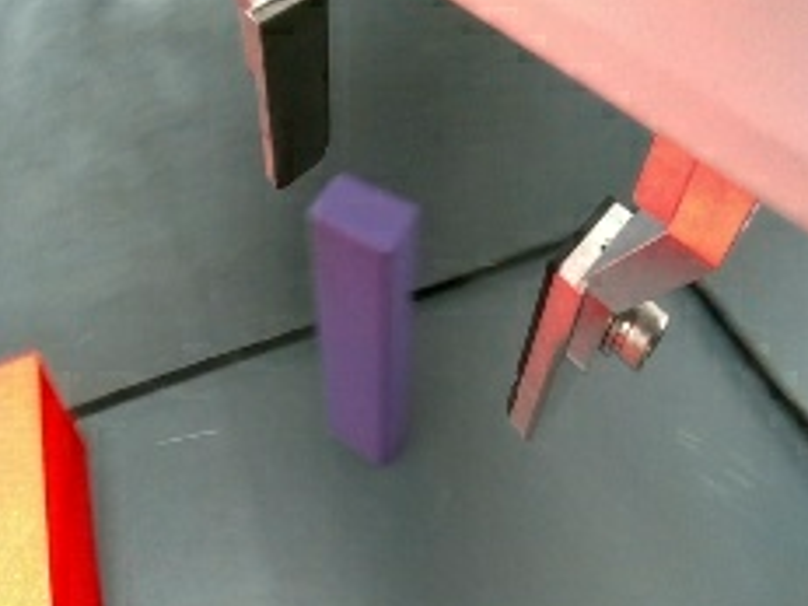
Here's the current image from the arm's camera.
Does the block at x=365, y=236 measure less than 2 centimeters from side to side? Return a boolean. False
Depth estimate for the block at x=365, y=236, please. Roughly 18.4 centimeters
